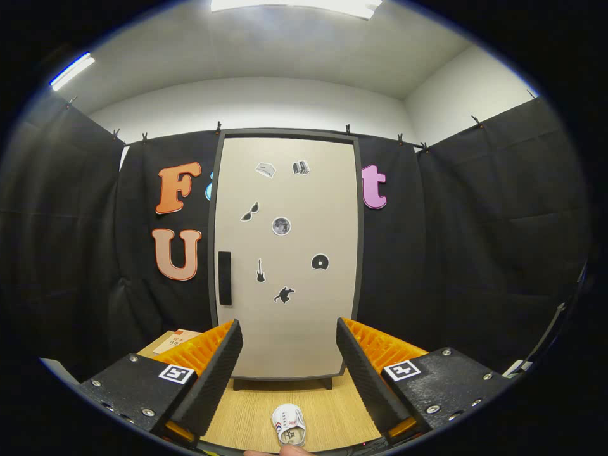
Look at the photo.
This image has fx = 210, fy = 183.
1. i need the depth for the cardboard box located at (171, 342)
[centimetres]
57.9
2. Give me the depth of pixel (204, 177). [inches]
39.5
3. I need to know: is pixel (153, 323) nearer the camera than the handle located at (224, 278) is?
No.
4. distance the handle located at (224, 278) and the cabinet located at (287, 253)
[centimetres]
15.9
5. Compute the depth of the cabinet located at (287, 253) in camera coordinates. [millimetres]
467
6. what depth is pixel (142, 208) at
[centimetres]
94.6
